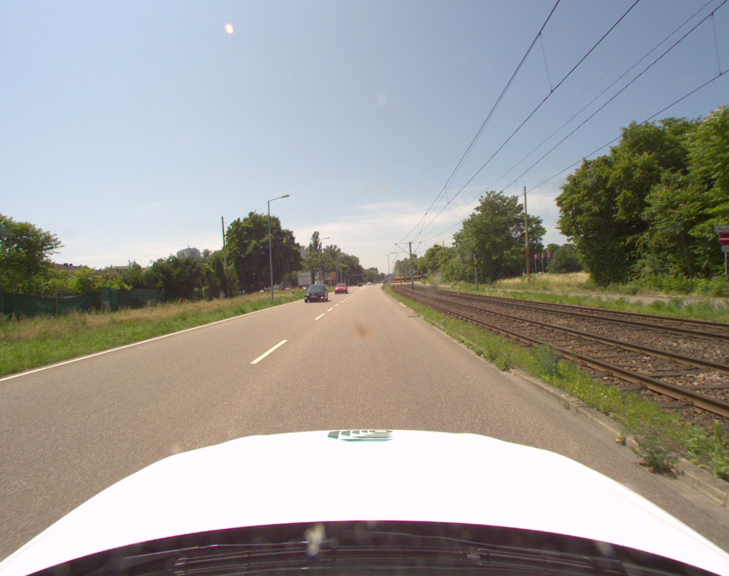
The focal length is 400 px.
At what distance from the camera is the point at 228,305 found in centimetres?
2818

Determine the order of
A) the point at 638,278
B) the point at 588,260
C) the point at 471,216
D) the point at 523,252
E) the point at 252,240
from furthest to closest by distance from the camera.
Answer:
the point at 252,240
the point at 471,216
the point at 523,252
the point at 588,260
the point at 638,278

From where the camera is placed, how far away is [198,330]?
14.1 m

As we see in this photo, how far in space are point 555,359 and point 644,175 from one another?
78.4 feet

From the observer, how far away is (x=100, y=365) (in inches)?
316

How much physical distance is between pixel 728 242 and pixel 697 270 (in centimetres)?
372

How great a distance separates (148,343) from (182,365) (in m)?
4.43

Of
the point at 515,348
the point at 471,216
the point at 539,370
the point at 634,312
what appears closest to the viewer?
the point at 539,370

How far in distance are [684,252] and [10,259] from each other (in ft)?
117

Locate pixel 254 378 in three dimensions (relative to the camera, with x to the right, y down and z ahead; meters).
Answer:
(-1.79, 1.44, 6.41)

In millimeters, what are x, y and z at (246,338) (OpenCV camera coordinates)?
(-3473, 1448, 11513)

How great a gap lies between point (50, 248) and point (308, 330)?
17.5m

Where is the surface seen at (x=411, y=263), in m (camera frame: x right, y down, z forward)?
(7.14, -3.78, 61.65)

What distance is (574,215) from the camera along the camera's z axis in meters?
30.9

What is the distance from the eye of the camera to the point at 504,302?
2393 cm

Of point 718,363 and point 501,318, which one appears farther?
point 501,318

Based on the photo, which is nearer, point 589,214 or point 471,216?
point 589,214

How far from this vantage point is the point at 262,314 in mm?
20794

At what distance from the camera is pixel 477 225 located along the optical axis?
2109 inches

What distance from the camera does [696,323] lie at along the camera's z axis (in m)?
10.9

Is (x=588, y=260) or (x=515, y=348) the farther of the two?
(x=588, y=260)

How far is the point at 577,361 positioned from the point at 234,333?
9926 millimetres

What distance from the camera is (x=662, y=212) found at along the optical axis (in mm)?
22827
